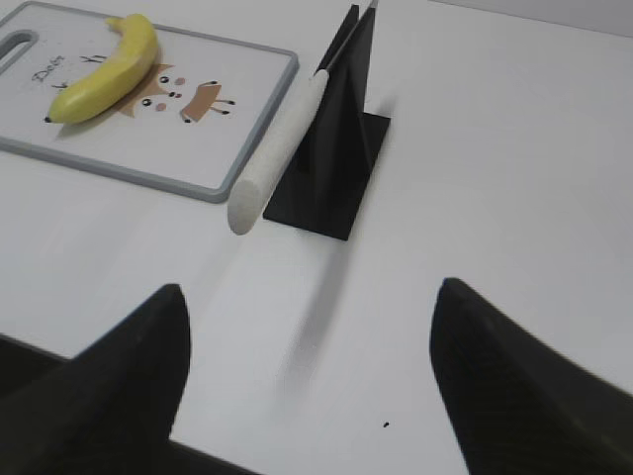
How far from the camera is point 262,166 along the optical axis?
0.264m

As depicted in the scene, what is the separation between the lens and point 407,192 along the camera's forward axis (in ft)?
1.462

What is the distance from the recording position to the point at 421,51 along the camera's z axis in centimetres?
56.8

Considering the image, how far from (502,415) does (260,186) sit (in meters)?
0.193

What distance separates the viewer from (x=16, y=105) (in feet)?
1.649

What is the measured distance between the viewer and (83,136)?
477mm

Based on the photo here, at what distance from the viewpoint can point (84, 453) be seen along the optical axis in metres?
0.068

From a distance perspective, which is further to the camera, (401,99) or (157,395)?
(401,99)

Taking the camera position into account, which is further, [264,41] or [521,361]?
[264,41]

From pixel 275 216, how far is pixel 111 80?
0.224 meters

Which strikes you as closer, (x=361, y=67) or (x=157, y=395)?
(x=157, y=395)

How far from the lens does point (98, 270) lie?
39.5 centimetres

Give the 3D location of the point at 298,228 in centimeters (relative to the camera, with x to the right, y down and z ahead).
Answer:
(-1.8, 0.8, 42.1)

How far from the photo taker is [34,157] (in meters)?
0.467

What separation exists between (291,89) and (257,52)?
0.068 m

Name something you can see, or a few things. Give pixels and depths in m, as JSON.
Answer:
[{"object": "knife", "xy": [282, 157], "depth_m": 0.275}]

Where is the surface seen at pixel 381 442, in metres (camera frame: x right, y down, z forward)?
(0.041, 0.148, 0.322)

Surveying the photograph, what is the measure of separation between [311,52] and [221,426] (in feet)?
1.351
